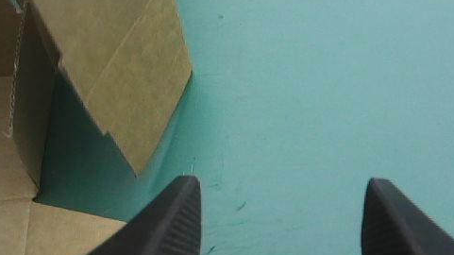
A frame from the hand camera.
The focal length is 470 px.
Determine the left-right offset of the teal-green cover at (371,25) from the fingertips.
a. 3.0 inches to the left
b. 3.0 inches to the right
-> b
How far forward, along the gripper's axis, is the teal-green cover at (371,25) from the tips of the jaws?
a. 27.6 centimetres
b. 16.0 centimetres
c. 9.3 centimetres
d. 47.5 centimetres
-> a
